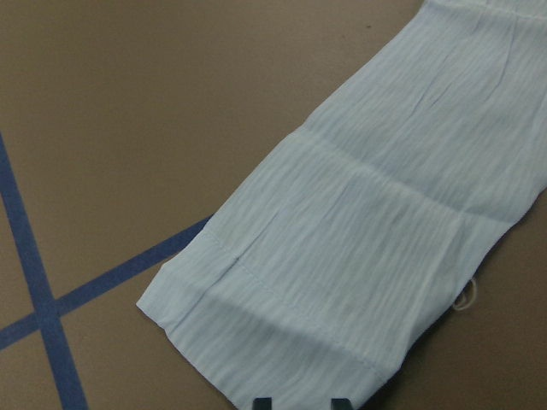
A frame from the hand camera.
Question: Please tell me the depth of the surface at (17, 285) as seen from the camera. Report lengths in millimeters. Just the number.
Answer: 200

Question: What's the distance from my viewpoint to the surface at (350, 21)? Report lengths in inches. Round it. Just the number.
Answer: 11

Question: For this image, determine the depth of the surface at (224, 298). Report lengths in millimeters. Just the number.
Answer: 186

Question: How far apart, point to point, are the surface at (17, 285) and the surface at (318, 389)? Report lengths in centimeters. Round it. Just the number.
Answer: 16

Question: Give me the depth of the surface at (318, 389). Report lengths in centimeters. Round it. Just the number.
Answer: 16

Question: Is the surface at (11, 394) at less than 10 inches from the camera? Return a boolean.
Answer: True

